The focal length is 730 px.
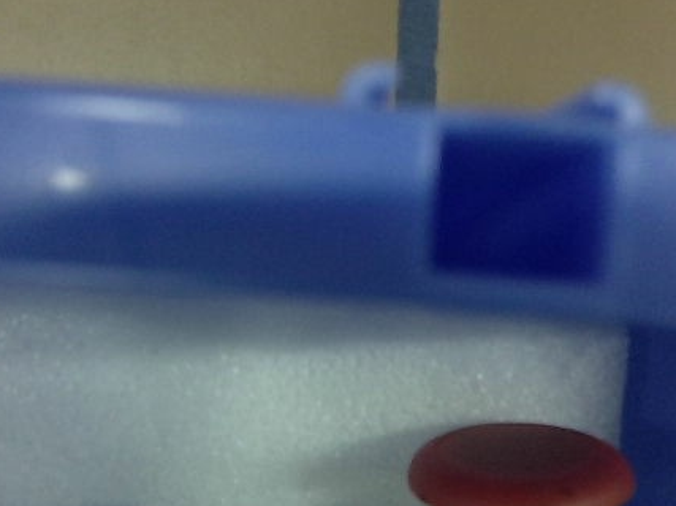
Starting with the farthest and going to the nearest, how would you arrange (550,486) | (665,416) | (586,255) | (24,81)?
(24,81) > (665,416) > (550,486) > (586,255)

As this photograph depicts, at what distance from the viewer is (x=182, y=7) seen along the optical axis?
17.5 cm

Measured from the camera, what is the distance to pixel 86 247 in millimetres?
43

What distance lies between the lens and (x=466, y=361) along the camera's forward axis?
15.6cm

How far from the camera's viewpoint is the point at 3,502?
150 mm

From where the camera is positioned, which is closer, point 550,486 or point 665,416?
point 550,486

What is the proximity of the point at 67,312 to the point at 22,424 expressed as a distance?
25mm

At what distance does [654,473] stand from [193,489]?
0.310ft

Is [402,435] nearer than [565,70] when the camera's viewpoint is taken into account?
Yes

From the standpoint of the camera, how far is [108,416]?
151 mm

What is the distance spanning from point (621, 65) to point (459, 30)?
1.60 inches

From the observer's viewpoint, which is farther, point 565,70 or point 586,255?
point 565,70

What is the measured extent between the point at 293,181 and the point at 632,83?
16.4cm

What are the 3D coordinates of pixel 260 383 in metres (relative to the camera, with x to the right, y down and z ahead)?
(-0.016, 0.027, 0.153)

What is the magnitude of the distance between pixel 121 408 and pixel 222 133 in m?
0.12

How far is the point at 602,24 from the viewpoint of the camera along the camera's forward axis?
0.600ft

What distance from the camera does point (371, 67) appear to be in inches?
7.02

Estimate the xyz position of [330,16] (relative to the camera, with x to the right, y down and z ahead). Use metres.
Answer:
(-0.002, -0.057, 0.178)

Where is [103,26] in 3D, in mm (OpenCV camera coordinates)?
(-56, -54, 174)

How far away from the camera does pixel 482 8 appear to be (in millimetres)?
181

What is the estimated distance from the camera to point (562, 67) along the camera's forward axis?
0.18m

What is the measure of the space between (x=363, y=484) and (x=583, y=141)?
0.406 feet

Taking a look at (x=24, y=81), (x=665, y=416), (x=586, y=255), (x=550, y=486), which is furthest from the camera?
(x=24, y=81)
